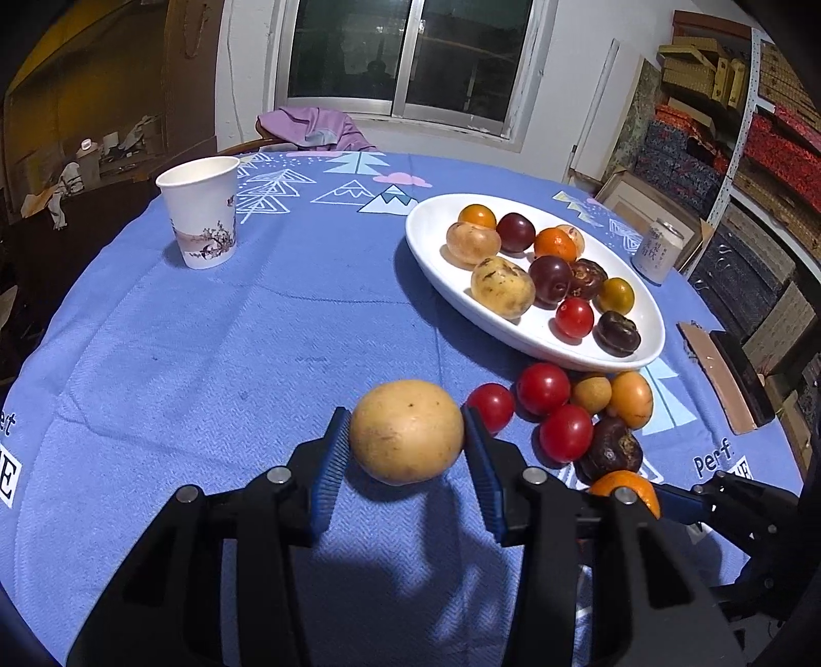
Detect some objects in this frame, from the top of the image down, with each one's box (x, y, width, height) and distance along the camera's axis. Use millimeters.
- purple cloth: [259, 107, 118, 44]; 860 mm
- white paper cup: [156, 156, 84, 113]; 178 mm
- cardboard box: [596, 170, 114, 100]; 1058 mm
- white oval plate: [406, 193, 260, 179]; 273 mm
- orange tomato: [458, 204, 39, 25]; 278 mm
- white can: [632, 219, 52, 66]; 334 mm
- orange tomato: [534, 227, 44, 36]; 267 mm
- red tomato: [555, 297, 39, 42]; 204 mm
- red tomato: [516, 362, 55, 55]; 164 mm
- red tomato: [465, 383, 50, 52]; 152 mm
- red tomato: [539, 404, 55, 59]; 143 mm
- orange tomato: [589, 470, 72, 49]; 117 mm

